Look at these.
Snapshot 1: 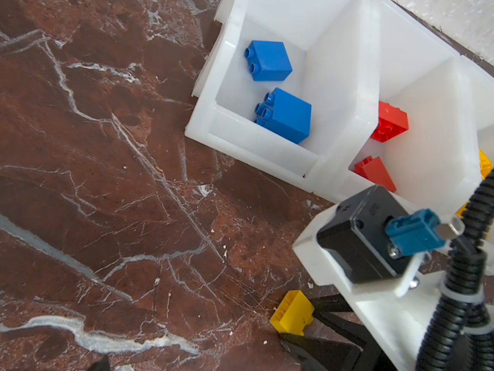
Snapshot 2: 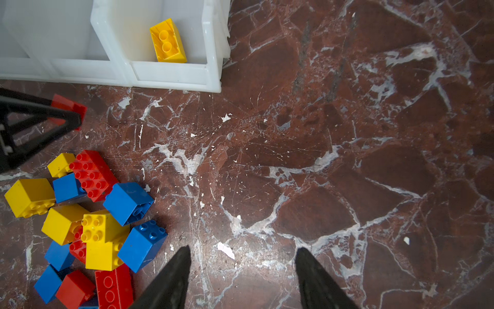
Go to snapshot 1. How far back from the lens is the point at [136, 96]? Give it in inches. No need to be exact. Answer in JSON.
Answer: {"value_in": 10}
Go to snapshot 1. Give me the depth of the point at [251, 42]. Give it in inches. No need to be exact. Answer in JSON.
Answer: {"value_in": 13}
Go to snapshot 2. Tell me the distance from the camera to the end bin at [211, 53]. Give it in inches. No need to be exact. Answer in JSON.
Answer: {"value_in": 7}
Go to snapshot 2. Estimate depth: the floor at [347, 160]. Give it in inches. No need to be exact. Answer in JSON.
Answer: {"value_in": 8}
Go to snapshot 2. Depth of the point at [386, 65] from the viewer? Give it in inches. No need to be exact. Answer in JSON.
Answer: {"value_in": 8}
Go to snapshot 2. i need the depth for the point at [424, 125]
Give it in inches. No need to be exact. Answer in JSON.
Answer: {"value_in": 8}
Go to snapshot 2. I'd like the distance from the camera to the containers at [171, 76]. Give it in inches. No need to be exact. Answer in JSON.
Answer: {"value_in": 8}
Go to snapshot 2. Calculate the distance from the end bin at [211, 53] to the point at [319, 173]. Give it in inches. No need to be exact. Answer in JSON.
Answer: {"value_in": 7}
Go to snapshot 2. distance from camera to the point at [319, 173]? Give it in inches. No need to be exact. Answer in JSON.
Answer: {"value_in": 8}
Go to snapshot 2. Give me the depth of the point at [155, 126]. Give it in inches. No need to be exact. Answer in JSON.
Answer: {"value_in": 10}
